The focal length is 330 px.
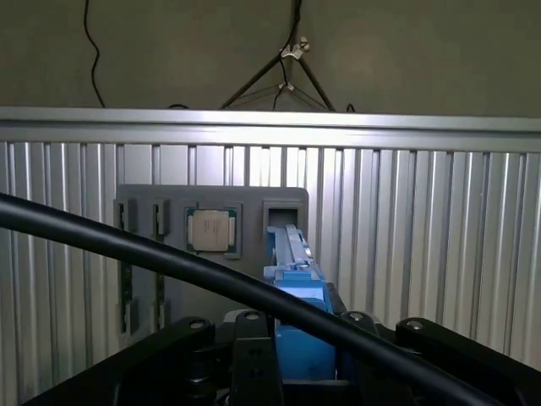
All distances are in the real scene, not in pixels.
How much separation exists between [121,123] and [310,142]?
205 millimetres

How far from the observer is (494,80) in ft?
4.015

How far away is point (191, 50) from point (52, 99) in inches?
20.82

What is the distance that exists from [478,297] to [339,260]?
0.541 ft

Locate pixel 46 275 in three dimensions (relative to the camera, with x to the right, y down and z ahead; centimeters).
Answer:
(-25.2, 7.7, 37.0)

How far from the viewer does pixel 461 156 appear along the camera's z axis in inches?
14.19

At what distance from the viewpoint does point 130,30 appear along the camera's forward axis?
1.174 meters

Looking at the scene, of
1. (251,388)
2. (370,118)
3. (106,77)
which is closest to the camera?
(251,388)

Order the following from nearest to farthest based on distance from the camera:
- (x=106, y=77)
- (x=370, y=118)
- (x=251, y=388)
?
(x=251, y=388) → (x=370, y=118) → (x=106, y=77)

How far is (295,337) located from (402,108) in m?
1.276

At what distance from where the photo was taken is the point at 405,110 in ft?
4.002

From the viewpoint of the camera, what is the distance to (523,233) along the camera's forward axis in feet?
1.206

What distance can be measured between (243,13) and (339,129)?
1.032m

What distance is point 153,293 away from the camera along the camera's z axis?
35.4 centimetres

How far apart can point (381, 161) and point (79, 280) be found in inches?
14.19

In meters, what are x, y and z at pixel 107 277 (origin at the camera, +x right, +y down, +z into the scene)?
(-0.182, 0.079, 0.370)

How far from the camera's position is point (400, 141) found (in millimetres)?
359

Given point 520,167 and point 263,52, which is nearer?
point 520,167

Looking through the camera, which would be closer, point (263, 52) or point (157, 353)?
point (157, 353)

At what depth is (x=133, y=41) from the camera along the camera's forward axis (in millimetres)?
1175

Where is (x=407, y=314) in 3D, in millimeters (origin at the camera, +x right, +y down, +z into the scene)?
(155, 121, 372)

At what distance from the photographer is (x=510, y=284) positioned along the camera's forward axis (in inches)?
14.59
